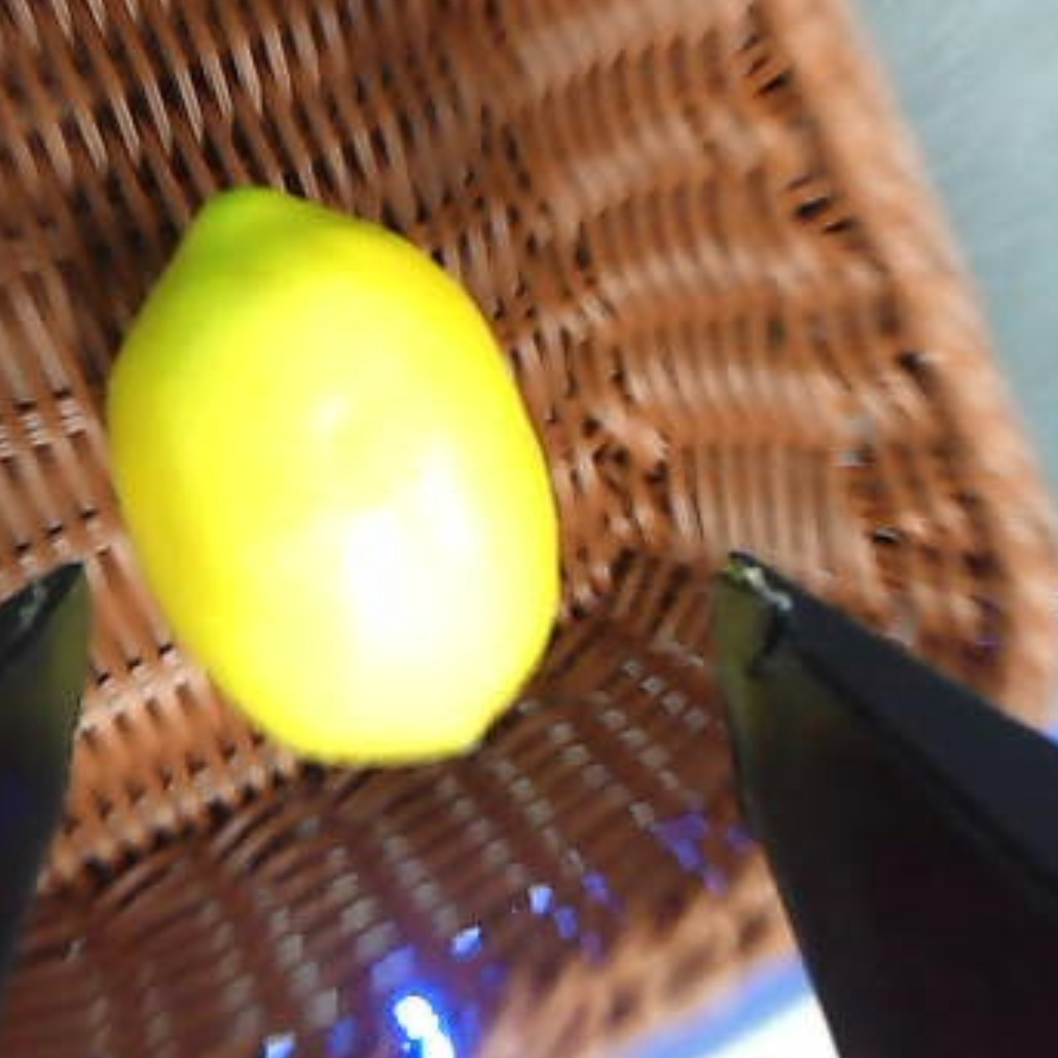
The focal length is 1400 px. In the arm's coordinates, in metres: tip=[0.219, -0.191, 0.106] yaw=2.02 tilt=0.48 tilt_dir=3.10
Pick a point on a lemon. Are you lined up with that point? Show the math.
Lemon: at (334, 473)
Going straight down, the gripper lands at: (322, 560)
Offset right in the picture: about 0.001 m
Offset up in the picture: about 0.011 m
Picture right, in the arm's axes = (cos(yaw), sin(yaw)) = (cos(2.02), sin(2.02)) = (-0.434, 0.901)
Picture up, in the arm's axes = (-sin(yaw), cos(yaw)) = (-0.901, -0.434)
Move = offset right * picture right + offset up * picture up = 0.001 * (-0.434, 0.901) + 0.011 * (-0.901, -0.434) = (-0.010, -0.004) m
Target = tip + move = (0.219, -0.191) + (-0.010, -0.004) = (0.209, -0.195) m
Distance to move = sqrt((-0.010)^2 + (-0.004)^2) = 0.011 m
Lined up (within 0.02 m)? 0.011 < 0.02, so yes
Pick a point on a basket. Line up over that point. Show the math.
Basket: at (689, 202)
Going straight down, the gripper lands at: (322, 560)
Offset right in the picture: about 0.060 m
Offset up in the picture: about 0.050 m
Picture right, in the arm's axes = (cos(yaw), sin(yaw)) = (cos(2.02), sin(2.02)) = (-0.434, 0.901)
Picture up, in the arm's axes = (-sin(yaw), cos(yaw)) = (-0.901, -0.434)
Move = offset right * picture right + offset up * picture up = 0.060 * (-0.434, 0.901) + 0.050 * (-0.901, -0.434) = (-0.071, 0.032) m
Target = tip + move = (0.219, -0.191) + (-0.071, 0.032) = (0.148, -0.159) m
Distance to move = sqrt((-0.071)^2 + 0.032^2) = 0.078 m
Lined up before the move (within 0.02 m)? 0.078 >= 0.02, so no
